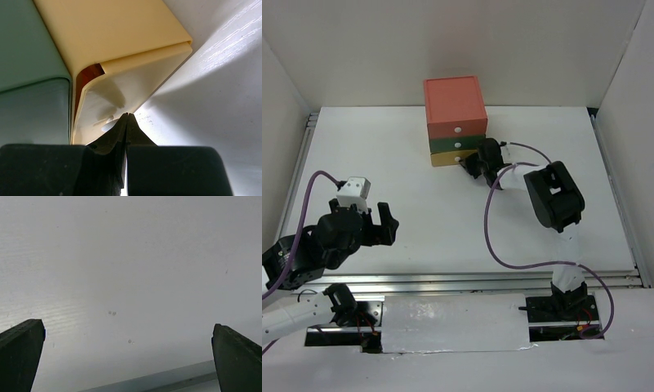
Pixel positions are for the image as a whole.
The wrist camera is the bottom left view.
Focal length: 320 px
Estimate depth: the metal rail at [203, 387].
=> 39.9 cm.
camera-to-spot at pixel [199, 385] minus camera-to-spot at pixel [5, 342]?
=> 28.6 cm.
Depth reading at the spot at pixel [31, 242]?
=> 38.2 cm.
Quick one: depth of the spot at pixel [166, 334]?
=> 39.3 cm.
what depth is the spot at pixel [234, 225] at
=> 43.3 cm.
